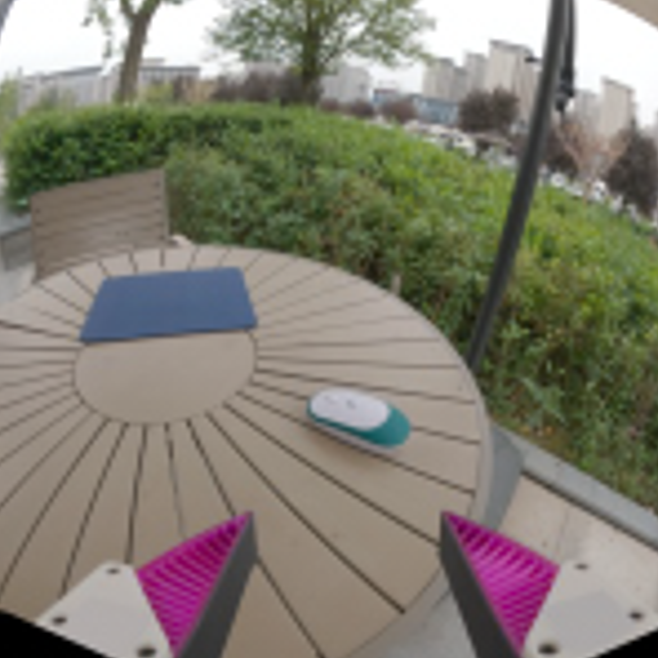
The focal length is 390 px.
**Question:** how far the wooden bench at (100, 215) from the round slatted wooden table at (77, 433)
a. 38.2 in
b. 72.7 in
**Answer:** a

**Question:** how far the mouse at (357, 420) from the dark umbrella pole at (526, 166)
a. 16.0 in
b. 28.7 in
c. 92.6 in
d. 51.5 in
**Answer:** b

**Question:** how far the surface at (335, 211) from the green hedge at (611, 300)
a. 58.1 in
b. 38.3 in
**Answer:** a

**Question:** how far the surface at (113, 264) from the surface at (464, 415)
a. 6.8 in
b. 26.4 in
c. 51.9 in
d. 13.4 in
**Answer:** b

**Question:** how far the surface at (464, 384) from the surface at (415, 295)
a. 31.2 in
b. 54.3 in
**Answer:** b

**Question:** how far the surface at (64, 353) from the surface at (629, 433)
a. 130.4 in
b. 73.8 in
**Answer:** b

